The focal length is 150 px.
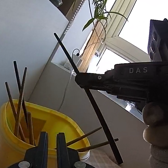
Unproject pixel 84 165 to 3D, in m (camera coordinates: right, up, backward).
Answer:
(0.002, -0.046, -0.074)

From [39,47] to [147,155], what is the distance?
0.65 metres

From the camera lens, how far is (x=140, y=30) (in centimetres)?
136.6

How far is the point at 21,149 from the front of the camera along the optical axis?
0.14 m

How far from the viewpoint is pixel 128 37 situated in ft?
4.55

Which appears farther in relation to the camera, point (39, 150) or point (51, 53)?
point (51, 53)

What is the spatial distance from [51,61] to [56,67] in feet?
0.13

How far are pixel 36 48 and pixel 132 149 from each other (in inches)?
22.64

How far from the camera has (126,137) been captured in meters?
0.58

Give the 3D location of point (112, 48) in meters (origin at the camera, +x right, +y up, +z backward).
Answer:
(0.294, 0.349, -1.392)

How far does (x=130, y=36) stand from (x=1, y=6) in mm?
1337

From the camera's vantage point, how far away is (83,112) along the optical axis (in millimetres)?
623

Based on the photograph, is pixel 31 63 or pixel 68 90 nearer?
pixel 31 63

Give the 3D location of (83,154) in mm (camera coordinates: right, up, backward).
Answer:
(3, -105, -202)

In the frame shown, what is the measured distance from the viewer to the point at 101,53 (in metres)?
1.42

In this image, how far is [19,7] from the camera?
0.32 m

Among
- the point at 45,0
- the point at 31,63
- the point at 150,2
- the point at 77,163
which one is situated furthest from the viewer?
the point at 150,2

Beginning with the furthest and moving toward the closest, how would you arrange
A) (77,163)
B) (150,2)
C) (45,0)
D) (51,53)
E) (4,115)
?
1. (150,2)
2. (51,53)
3. (45,0)
4. (4,115)
5. (77,163)

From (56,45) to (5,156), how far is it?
553 mm

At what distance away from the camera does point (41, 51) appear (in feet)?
1.81

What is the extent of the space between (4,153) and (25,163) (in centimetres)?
11.1

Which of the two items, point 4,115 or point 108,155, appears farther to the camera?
point 108,155

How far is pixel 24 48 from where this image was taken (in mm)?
438
